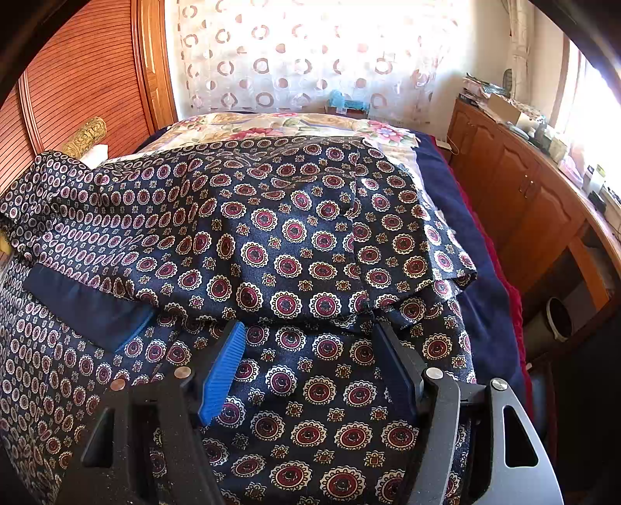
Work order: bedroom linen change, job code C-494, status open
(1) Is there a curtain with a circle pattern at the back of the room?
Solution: Yes, there is.
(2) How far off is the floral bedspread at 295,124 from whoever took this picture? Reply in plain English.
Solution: Roughly 1.06 m from the viewpoint.
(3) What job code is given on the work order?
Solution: C-494
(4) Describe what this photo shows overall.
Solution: A bed in a bedroom is covered with rumpled dark fabric printed with round red and white medallions, over other bedding. Wooden cabinets with a cluttered top stand on the right, and a bright window with a patterned sheer curtain is behind the bed. Two black gripper fingers reach in from the bottom of the view.
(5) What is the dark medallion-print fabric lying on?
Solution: It is lying on the bed.
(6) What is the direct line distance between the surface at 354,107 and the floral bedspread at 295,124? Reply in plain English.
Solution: Around 0.67 m.
